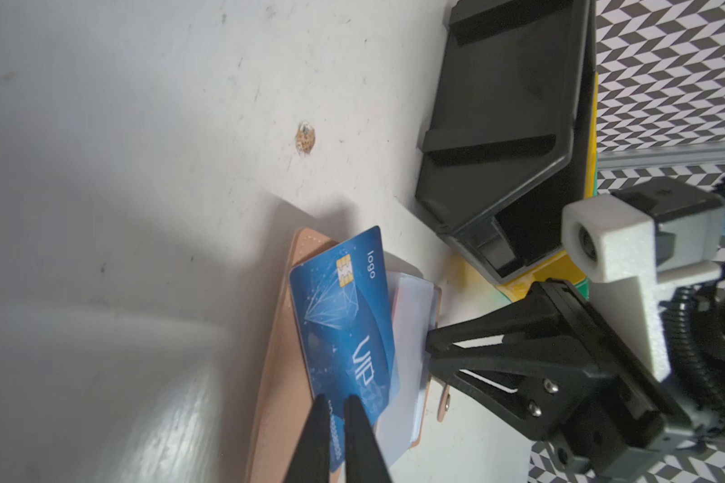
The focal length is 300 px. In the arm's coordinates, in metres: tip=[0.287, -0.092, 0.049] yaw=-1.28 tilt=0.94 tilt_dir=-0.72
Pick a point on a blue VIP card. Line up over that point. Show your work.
Blue VIP card: at (339, 286)
Where the gripper would land: (269, 374)
Error right in the picture ~ 0.028 m
Error up in the picture ~ 0.027 m
Picture right, in the arm's axes = (cos(yaw), sin(yaw)) = (cos(-1.28), sin(-1.28)) = (0.287, -0.958)
Picture up, in the arm's axes = (-sin(yaw), cos(yaw)) = (0.958, 0.287)
Move = error right * picture right + error up * picture up = 0.028 * (0.287, -0.958) + 0.027 * (0.958, 0.287) = (0.034, -0.019) m
Goal = tip + move = (0.287, -0.092) + (0.034, -0.019) = (0.321, -0.111) m
Length of the move = sqrt(0.034**2 + (-0.019)**2) = 0.039 m
Lined up already (within 0.02 m)? 0.039 >= 0.02, so no
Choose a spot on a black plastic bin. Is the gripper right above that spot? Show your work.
Black plastic bin: at (504, 145)
Where the gripper would land: (269, 374)
Error right in the picture ~ 0.119 m
Error up in the picture ~ 0.091 m
Picture right, in the arm's axes = (cos(yaw), sin(yaw)) = (cos(-1.28), sin(-1.28)) = (0.287, -0.958)
Picture up, in the arm's axes = (-sin(yaw), cos(yaw)) = (0.958, 0.287)
Move = error right * picture right + error up * picture up = 0.119 * (0.287, -0.958) + 0.091 * (0.958, 0.287) = (0.121, -0.088) m
Goal = tip + move = (0.287, -0.092) + (0.121, -0.088) = (0.408, -0.180) m
Length of the move = sqrt(0.121**2 + (-0.088)**2) = 0.150 m
Lined up (within 0.02 m)? 0.150 >= 0.02, so no
